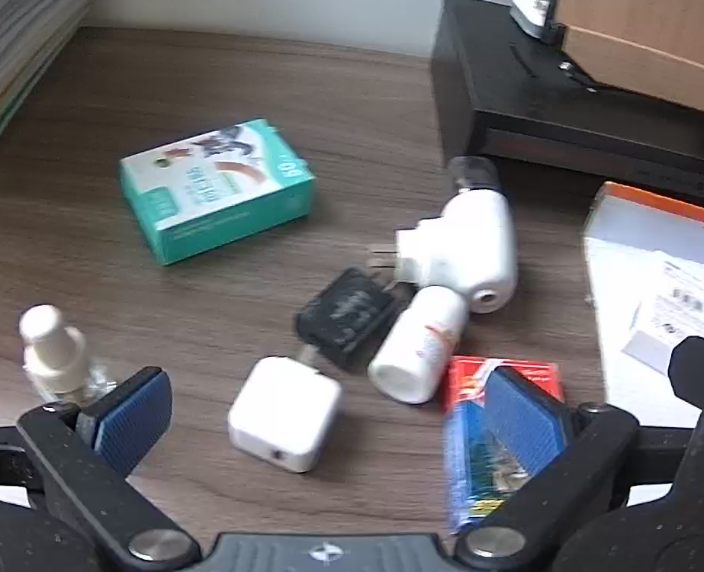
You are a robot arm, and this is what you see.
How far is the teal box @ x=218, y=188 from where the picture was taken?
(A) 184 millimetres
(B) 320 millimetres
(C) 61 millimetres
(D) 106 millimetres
(B) 320 millimetres
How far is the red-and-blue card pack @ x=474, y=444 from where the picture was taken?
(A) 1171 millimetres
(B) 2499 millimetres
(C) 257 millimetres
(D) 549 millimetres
(C) 257 millimetres
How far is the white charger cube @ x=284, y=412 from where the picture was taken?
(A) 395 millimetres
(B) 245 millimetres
(B) 245 millimetres
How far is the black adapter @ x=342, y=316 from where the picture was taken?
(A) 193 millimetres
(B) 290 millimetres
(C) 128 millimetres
(B) 290 millimetres
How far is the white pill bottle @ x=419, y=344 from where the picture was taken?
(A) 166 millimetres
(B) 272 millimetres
(B) 272 millimetres
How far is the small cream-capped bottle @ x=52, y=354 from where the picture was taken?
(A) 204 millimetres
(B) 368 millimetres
(A) 204 millimetres
